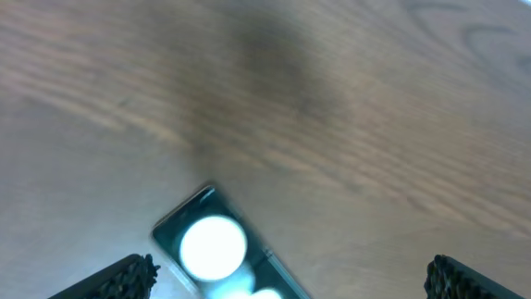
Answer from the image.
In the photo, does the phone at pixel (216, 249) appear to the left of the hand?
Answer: yes
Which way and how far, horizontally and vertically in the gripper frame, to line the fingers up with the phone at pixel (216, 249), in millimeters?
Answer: 67 to the left, then 113 down
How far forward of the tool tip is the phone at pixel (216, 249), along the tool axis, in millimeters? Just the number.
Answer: 139
